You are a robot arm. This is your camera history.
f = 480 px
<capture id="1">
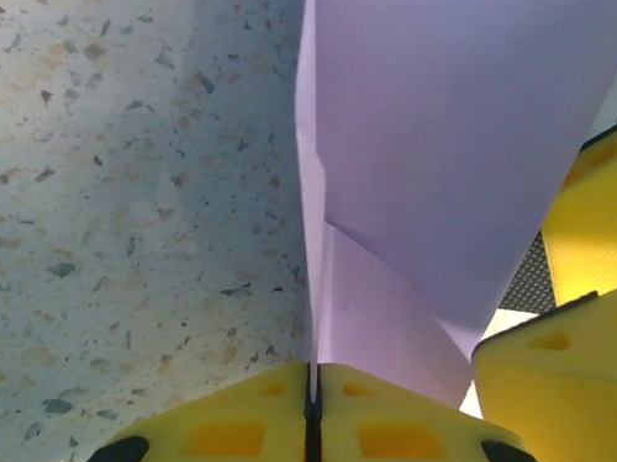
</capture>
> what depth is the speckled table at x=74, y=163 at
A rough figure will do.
Approximately 9 cm
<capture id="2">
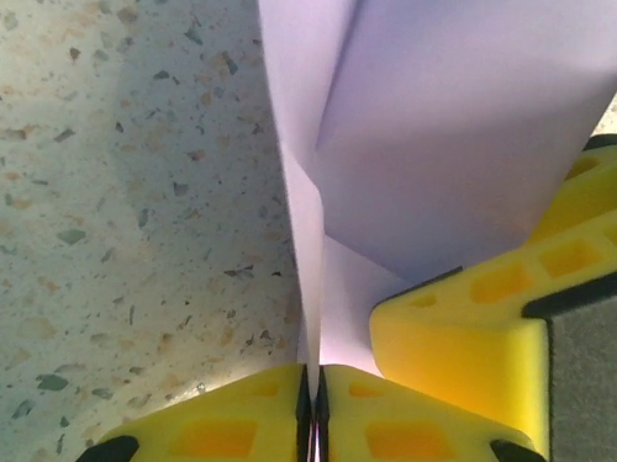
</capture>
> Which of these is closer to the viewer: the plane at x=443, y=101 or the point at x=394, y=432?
The point at x=394, y=432
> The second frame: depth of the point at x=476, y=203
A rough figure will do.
Approximately 11 cm
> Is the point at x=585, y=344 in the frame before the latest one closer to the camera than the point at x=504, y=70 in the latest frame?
Yes
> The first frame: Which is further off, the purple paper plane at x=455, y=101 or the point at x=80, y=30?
The purple paper plane at x=455, y=101
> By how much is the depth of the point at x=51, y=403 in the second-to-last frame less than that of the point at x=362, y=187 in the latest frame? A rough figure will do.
2 cm
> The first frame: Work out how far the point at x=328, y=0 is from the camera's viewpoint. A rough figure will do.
Approximately 11 cm
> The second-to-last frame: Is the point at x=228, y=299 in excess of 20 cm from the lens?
No
